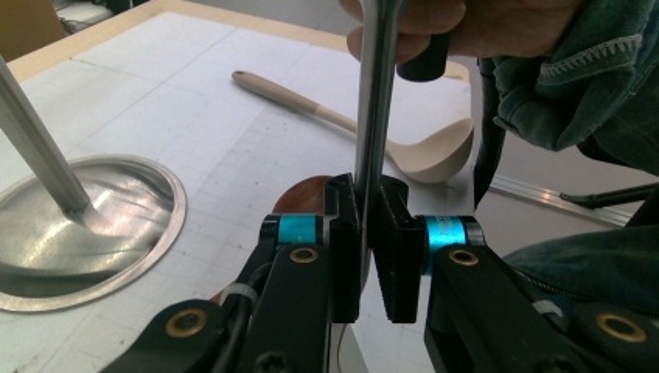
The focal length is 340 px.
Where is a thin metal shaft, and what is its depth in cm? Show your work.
Pixel: (20, 125)
Opposite edges: (17, 148), (46, 130)
Size in pixels = √((46 − 17)² + (148 − 130)²) = 34 px
True size ≈ 1.9 cm
Distance from the camera = focal length × true size / size in pixels = 340 × 1.9 / 34 = 19.0 cm
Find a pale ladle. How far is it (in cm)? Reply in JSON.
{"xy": [431, 159], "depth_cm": 31.6}
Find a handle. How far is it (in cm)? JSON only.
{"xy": [425, 69], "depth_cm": 16.8}
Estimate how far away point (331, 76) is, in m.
0.459
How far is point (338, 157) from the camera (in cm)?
34.5
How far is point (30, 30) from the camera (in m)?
1.318
